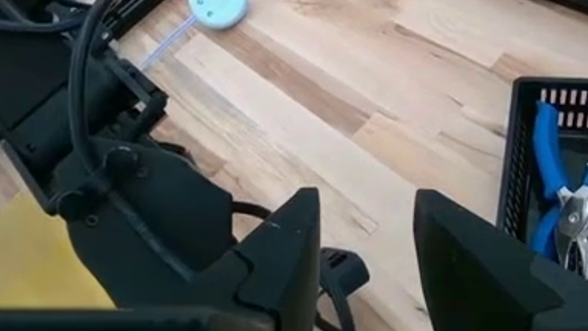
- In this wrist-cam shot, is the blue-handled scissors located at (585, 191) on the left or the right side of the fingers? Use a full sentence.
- To center on the blue-handled scissors located at (585, 191), the arm must translate right.
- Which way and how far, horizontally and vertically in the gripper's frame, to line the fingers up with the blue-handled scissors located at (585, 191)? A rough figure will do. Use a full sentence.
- The alignment correction needed for the blue-handled scissors located at (585, 191) in the gripper frame is 17 cm to the right and 10 cm down.
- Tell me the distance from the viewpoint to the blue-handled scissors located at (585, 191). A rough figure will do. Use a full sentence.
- The distance between the camera and the blue-handled scissors located at (585, 191) comes out to 33 cm.
